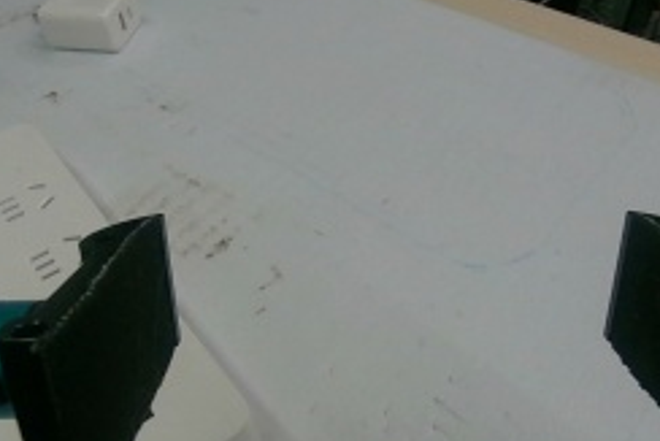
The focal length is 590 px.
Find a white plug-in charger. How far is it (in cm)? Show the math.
Location: (90, 17)
Edge pixels: (39, 17), (139, 17)
Apparent span = 139 − 39 = 100 px
Physical span ≈ 6.3 cm
Distance from the camera = focal length × physical span / apparent span = 590 × 6.3 / 100 = 37.2 cm
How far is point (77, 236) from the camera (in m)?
0.24
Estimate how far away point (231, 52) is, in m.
0.39
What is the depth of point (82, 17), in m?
0.38
